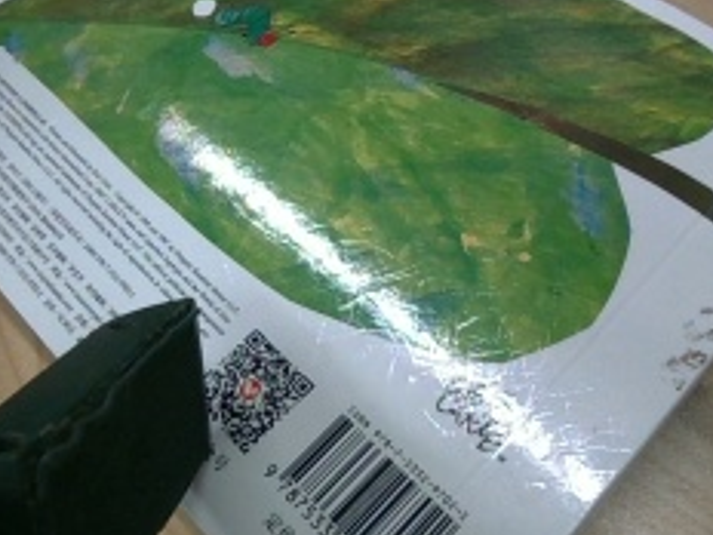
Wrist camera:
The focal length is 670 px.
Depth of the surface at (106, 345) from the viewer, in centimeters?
About 7.6 centimeters

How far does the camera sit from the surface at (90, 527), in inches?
About 2.5 inches

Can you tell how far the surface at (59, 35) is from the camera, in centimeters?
About 15.1 centimeters

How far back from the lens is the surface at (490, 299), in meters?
About 0.094 meters

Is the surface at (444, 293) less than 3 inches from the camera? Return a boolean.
False

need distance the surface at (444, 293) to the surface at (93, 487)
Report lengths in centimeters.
About 5.1 centimeters

